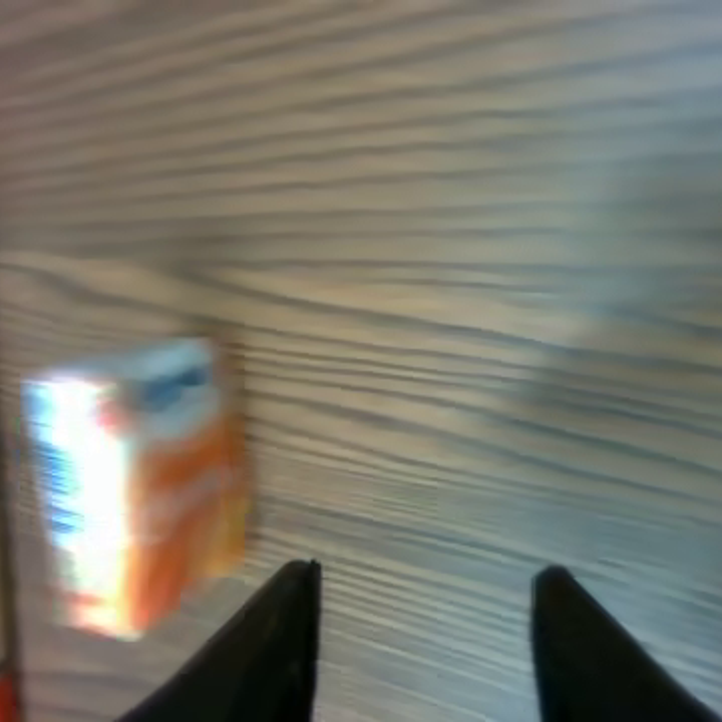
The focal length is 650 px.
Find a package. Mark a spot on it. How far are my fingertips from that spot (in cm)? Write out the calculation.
Where the fingertips would meet: pixel (429, 597), depth ≈ 9.5 cm
Package: pixel (137, 430), depth ≈ 17.2 cm
Forward = object depth − fingertip depth = 17.2 − 9.5 = 7.7 cm
Right of the fingertips ≈ -7.8 cm
Down from the fingertips ≈ -1.6 cm
Straight-line distance = √(forward² + right² + down²) = √(7.7² + (-7.8)² + (-1.6)²) = 11.1 cm
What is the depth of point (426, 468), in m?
0.192
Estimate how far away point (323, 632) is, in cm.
21.7
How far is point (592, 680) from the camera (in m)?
0.063
